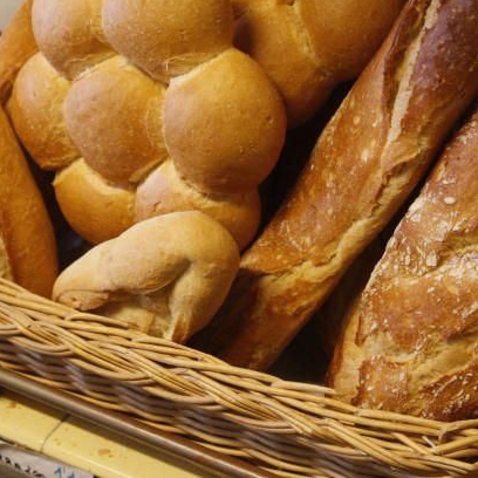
the small bread roll located at 155,275 depth (from camera): 88.8 cm
the crusty baguette located at 411,95 camera distance: 86.8 cm
depth at the braided bread loaf located at 145,94: 93.3 cm
camera-to-surface at 422,274 distance: 85.7 cm
d(the crusty baguette located at 411,95, the small bread roll located at 155,275): 18.0 cm
true distance the braided bread loaf located at 145,94 to the surface at 429,214: 19.1 cm
the surface at 141,353 camera range: 90.2 cm
